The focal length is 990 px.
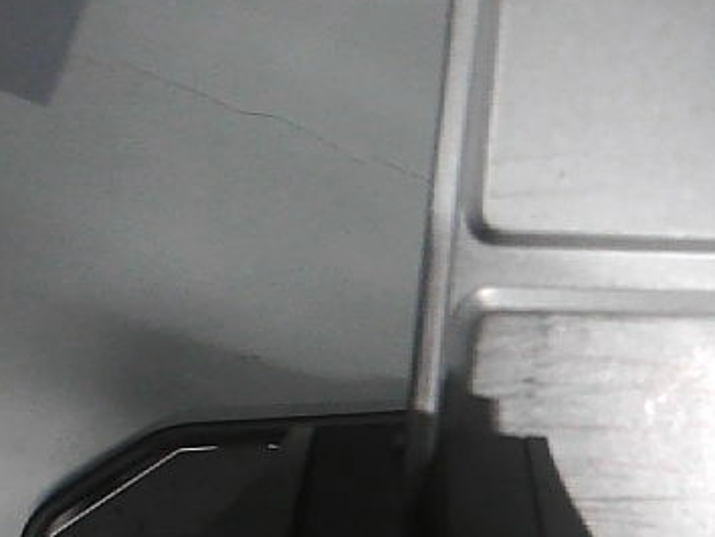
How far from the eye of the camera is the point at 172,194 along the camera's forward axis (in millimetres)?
929

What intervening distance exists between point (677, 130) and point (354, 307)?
2.735ft

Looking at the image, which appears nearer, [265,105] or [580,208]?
[580,208]

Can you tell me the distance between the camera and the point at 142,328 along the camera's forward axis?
3.174 feet

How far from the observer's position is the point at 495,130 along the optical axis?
0.145 meters

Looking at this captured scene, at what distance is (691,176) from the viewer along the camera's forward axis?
14.9 cm

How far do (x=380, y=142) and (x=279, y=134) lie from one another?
0.322 feet

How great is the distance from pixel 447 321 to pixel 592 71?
0.138 feet

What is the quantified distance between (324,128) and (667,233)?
0.809m

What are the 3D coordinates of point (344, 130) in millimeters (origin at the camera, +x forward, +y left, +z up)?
(957, 12, 132)

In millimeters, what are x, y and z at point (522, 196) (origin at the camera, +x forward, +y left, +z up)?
(146, -24, 10)

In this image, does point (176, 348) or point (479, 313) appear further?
point (176, 348)

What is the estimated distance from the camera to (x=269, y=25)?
90.7 centimetres

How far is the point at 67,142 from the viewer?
919 mm

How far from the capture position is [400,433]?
0.117m

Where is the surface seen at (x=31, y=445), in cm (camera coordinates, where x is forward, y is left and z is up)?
(95.2, 30.5, -16.6)

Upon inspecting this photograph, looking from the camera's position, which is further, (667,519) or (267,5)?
(267,5)

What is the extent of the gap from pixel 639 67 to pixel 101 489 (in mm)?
762

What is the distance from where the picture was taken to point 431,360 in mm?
129

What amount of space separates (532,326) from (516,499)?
0.166ft

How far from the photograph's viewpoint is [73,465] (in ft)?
3.112
